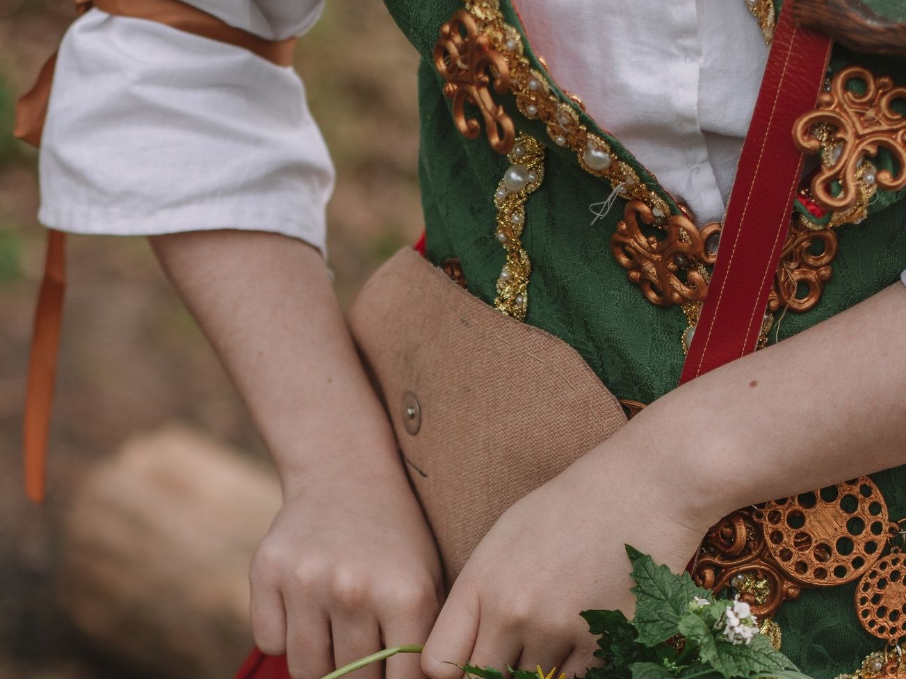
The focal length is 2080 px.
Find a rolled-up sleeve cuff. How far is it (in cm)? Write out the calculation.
Location: (177, 138)
Edge pixels: (51, 105), (331, 174)
Size in pixels = √((331 − 51)² + (174 − 105)²) = 288 px
Real size ≈ 11.9 cm
Distance from the camera = focal length × real size / size in pixels = 2080 × 11.9 / 288 = 85.9 cm
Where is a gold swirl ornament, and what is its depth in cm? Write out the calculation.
Location: (859, 138)
Edge pixels: (832, 210), (883, 75)
Size in pixels = √((883 − 832)² + (210 − 75)²) = 144 px
Real size ≈ 5.0 cm
Distance from the camera = focal length × real size / size in pixels = 2080 × 5.0 / 144 = 72.2 cm
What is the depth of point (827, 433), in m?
0.726
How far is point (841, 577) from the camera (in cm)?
76.3
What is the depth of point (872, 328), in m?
0.725
